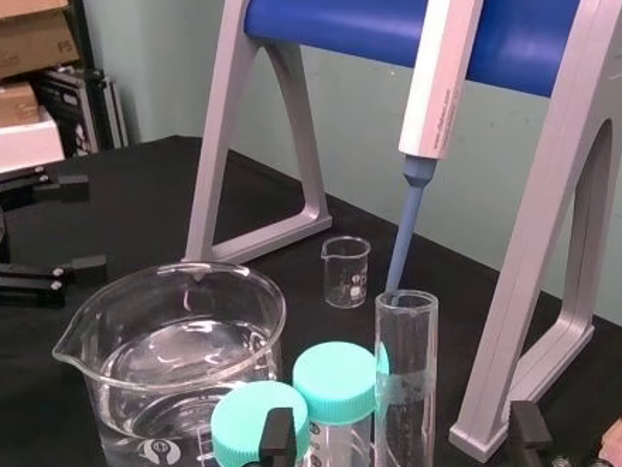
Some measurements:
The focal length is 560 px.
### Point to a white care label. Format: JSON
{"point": null}

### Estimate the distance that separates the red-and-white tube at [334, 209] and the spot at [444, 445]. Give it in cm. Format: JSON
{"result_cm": null}

